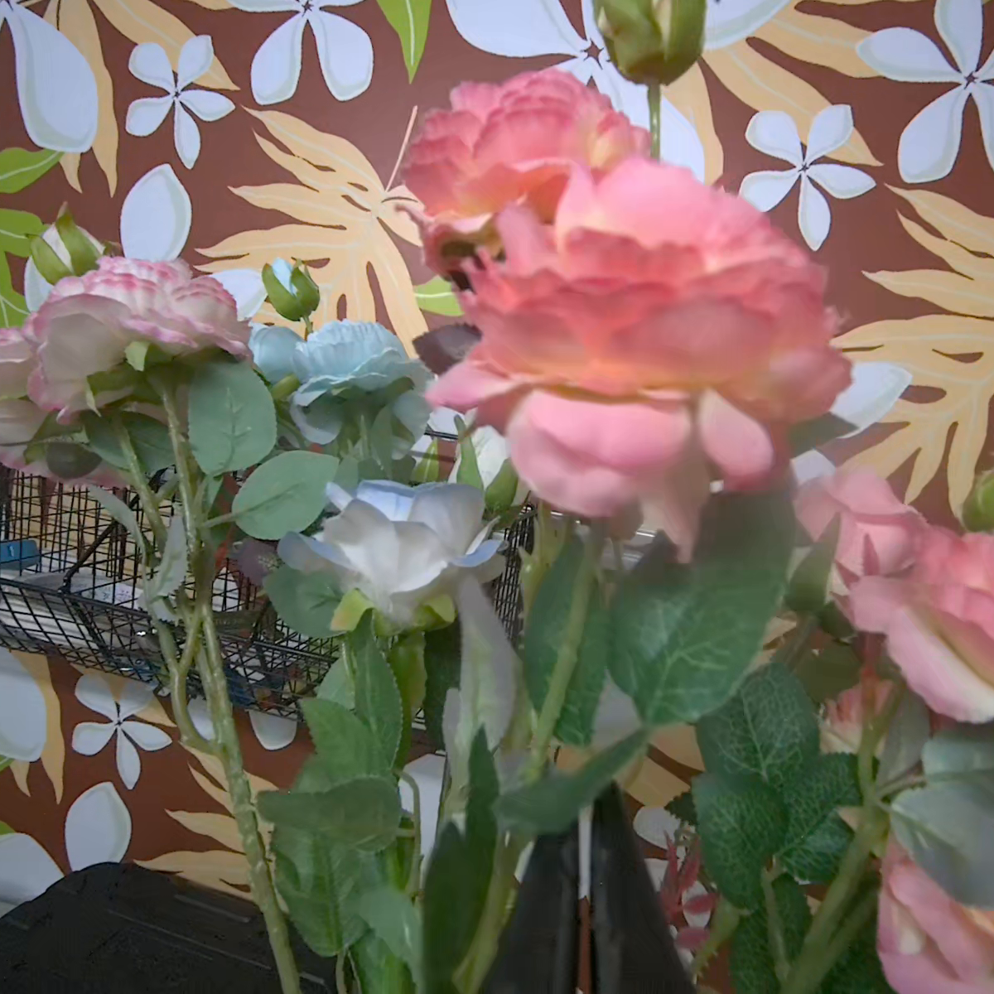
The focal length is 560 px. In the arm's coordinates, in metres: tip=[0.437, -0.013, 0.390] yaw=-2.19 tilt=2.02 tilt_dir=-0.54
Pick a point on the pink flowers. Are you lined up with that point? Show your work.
Pink flowers: pixel (640, 345)
Spot straight below the gripper: (584, 814)
Gap right in the picture ≈ -0.004 m
Gap up in the picture ≈ -0.019 m, ignoring height (the point only appears above the landing spot because of the viewpoint)
Picture right, in the arm's axes = (cos(yaw), sin(yaw)) = (cos(-2.19), sin(-2.19)) = (-0.580, -0.814)
Picture up, in the arm's axes = (-sin(yaw), cos(yaw)) = (0.814, -0.580)
Move = gap right × picture right + gap up × picture up = -0.004 × (-0.580, -0.814) + (-0.019) × (0.814, -0.580) = (-0.013, 0.014) m
Target = tip + move = (0.437, -0.013) + (-0.013, 0.014) = (0.424, 0.001) m
Length of the move = √((-0.013)² + 0.014²) = 0.019 m
Lined up (within 0.02 m)? 0.019 < 0.02, so yes
